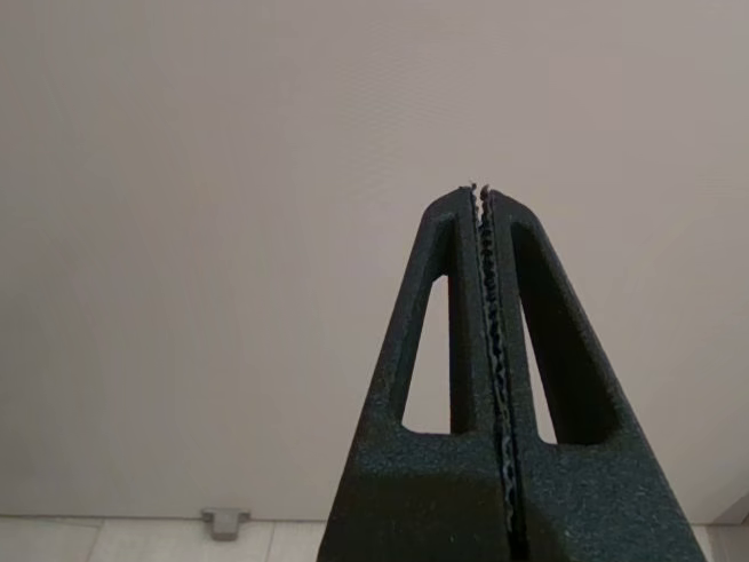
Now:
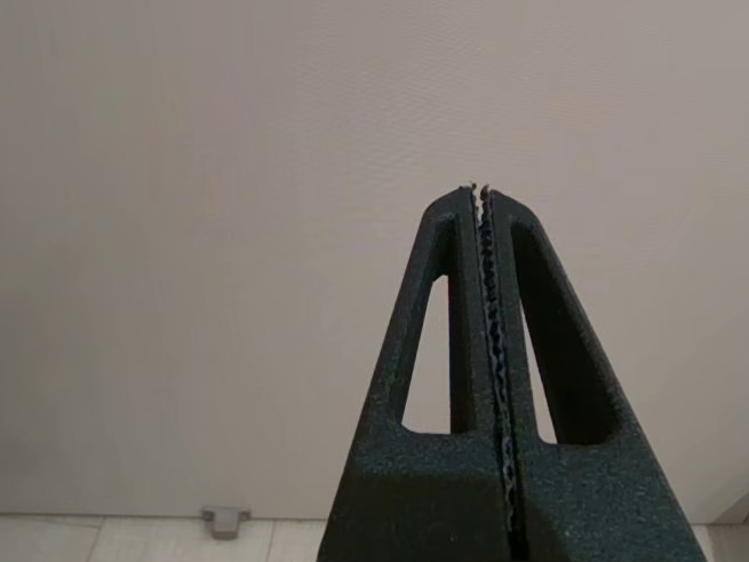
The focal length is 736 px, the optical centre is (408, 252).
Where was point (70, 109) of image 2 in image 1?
[67, 110]
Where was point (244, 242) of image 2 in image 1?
[241, 242]
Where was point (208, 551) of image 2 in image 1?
[207, 551]
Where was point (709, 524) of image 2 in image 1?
[708, 525]
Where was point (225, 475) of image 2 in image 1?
[224, 475]
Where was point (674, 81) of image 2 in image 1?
[672, 82]
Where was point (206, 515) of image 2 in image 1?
[205, 516]
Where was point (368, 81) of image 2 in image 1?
[365, 82]
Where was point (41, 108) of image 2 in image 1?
[38, 108]
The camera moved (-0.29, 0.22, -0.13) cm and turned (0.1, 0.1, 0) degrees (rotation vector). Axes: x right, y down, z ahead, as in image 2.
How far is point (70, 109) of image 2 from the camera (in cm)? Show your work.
Same point in image 1: (67, 110)
Lens distortion: small
Without the rotation = (67, 110) rotated by (-0.1, -0.1, 0) degrees = (66, 111)
Disparity in x = 66 - 70 = -4 px, too small to triangulate
Estimated depth ≈ 54.8 cm
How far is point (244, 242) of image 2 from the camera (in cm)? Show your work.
Same point in image 1: (241, 242)
Lens distortion: small
Without the rotation = (241, 242) rotated by (-0.1, -0.1, 0) degrees = (240, 243)
Disparity in x = 240 - 244 = -4 px, too small to triangulate
Estimated depth ≈ 63.0 cm
